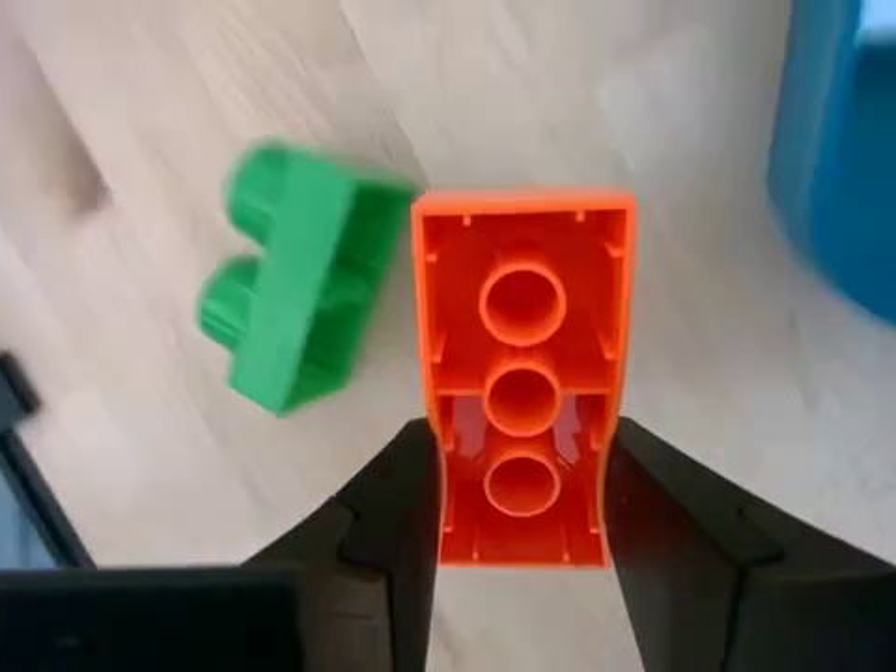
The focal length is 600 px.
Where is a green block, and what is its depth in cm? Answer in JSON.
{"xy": [297, 280], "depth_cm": 14.3}
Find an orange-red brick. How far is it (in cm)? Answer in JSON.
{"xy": [523, 404], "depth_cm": 9.7}
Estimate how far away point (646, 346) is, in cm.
15.7
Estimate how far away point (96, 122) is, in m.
0.184
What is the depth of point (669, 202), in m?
0.147
